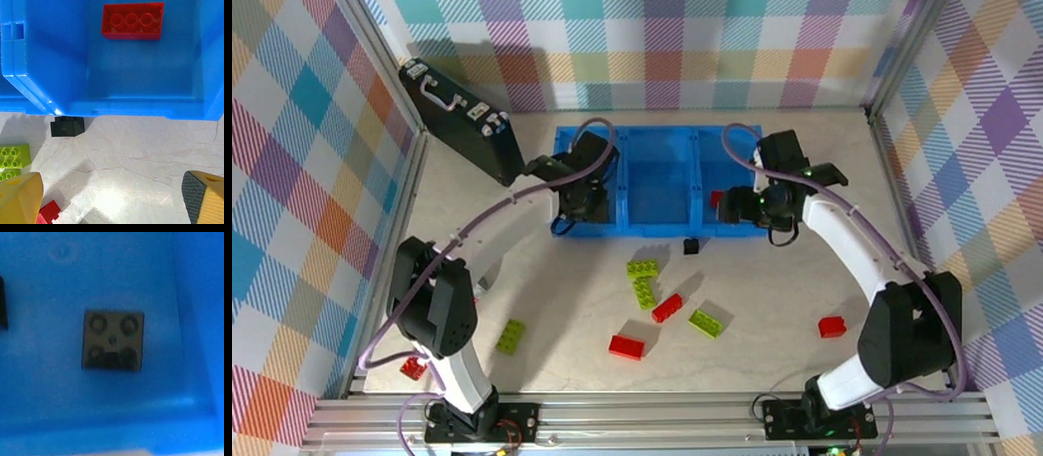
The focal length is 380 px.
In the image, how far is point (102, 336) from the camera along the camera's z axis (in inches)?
7.88

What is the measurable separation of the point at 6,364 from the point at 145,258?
101 millimetres

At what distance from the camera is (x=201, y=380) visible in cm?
18.5

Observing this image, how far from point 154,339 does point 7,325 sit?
85 mm

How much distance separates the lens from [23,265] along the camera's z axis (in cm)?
22.2

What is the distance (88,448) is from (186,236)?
113mm

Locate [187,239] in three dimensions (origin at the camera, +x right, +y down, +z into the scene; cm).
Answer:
(3.6, -5.1, 19.1)

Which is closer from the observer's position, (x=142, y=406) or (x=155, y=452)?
(x=155, y=452)

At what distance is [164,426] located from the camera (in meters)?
0.164

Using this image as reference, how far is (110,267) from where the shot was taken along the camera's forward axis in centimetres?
22.3

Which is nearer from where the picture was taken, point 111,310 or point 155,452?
point 155,452

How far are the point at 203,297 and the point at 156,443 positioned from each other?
2.66 inches

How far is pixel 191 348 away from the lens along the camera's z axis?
0.199 m

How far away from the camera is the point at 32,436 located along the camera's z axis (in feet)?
0.538

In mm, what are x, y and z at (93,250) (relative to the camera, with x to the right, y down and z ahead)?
(-11, -54, 224)

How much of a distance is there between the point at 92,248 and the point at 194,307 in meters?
0.074

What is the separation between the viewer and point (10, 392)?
215 millimetres

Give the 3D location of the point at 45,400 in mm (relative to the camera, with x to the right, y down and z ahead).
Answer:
(-39, 33, 215)

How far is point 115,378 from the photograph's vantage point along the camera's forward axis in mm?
216

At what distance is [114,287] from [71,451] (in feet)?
0.330
